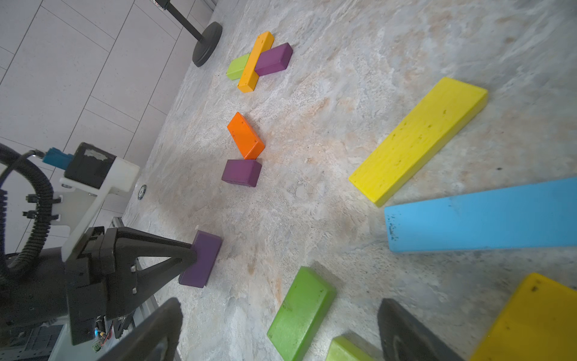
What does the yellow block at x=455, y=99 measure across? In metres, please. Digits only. 0.031
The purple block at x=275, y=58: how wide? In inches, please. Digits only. 1.5
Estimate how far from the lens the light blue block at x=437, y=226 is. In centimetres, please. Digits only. 11.8
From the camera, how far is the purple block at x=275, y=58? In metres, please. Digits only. 0.289
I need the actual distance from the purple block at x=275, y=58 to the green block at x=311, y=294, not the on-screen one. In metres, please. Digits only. 0.286
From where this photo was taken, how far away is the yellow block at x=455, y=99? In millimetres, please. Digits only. 132
